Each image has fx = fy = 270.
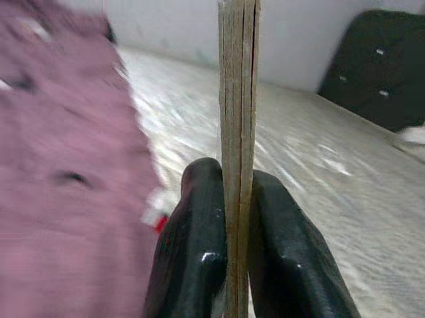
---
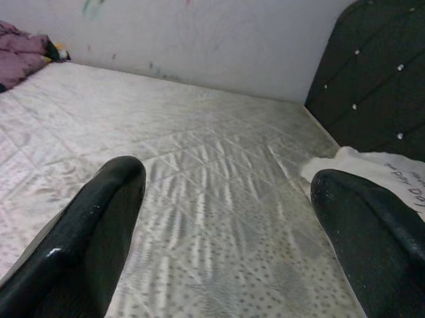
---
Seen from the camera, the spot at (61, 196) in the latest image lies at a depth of 0.586m.
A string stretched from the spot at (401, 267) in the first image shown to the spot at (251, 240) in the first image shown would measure 0.384m.
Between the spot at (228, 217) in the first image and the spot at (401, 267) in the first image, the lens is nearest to the spot at (228, 217) in the first image.
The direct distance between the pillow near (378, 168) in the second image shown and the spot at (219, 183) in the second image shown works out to 0.394m.
